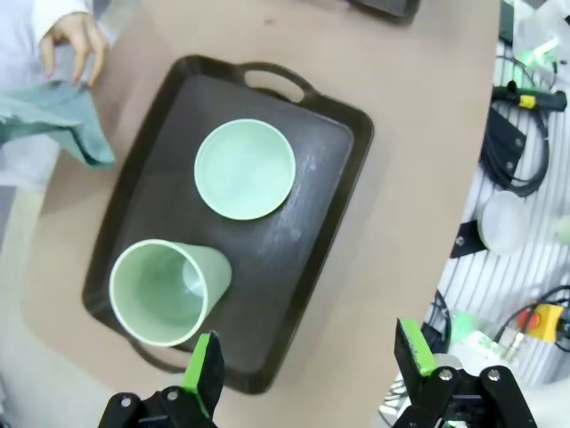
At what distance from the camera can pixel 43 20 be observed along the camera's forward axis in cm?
29.0

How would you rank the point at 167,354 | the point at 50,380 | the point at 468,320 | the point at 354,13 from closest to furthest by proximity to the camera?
the point at 167,354, the point at 354,13, the point at 468,320, the point at 50,380

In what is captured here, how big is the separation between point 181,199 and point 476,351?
53.7 cm

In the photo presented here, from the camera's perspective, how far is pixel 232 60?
421mm

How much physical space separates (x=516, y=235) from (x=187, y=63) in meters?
0.619

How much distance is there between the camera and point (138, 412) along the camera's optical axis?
0.082 m

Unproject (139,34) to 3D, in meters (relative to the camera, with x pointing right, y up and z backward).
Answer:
(-0.232, 0.295, -0.427)

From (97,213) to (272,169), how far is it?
0.857ft

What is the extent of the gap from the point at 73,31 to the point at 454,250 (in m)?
0.687

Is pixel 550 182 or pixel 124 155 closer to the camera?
pixel 124 155

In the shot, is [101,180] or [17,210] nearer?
[101,180]

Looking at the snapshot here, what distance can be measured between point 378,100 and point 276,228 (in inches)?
8.80

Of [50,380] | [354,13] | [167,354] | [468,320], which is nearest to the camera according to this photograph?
[167,354]

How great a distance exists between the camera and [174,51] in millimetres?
424

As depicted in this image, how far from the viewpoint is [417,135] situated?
410 mm

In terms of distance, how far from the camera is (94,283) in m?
0.396

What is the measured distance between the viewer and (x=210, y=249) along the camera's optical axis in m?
0.384

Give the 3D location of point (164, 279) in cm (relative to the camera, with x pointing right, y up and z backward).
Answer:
(-13.5, -6.9, -34.5)

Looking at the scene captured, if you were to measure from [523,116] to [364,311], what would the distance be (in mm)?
561

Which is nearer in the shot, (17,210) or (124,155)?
(124,155)

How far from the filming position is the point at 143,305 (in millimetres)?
284

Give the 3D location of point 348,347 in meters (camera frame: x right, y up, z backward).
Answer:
(0.085, -0.169, -0.399)

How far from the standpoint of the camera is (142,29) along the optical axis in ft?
1.402
